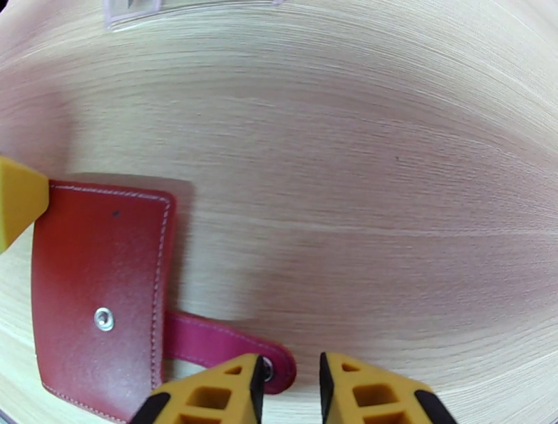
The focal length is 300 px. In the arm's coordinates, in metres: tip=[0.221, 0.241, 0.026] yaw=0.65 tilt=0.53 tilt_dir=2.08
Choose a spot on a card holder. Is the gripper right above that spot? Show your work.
Card holder: pixel (105, 330)
Spot straight below the gripper: (290, 347)
Gap right in the image ≈ -0.076 m
Gap up in the image ≈ 0.005 m
Image right, in the arm's axes = (cos(yaw), sin(yaw)) = (cos(0.65), sin(0.65)) = (0.796, 0.605)
Image up, in the arm's axes = (-sin(yaw), cos(yaw)) = (-0.605, 0.796)
Move = gap right × image right + gap up × image up = -0.076 × (0.796, 0.605) + 0.005 × (-0.605, 0.796) = (-0.064, -0.042) m
Target = tip + move = (0.221, 0.241) + (-0.064, -0.042) = (0.157, 0.199) m
Length of the move = √((-0.064)² + (-0.042)²) = 0.077 m
Lined up (within 0.02 m)? 0.077 ≥ 0.02, so no
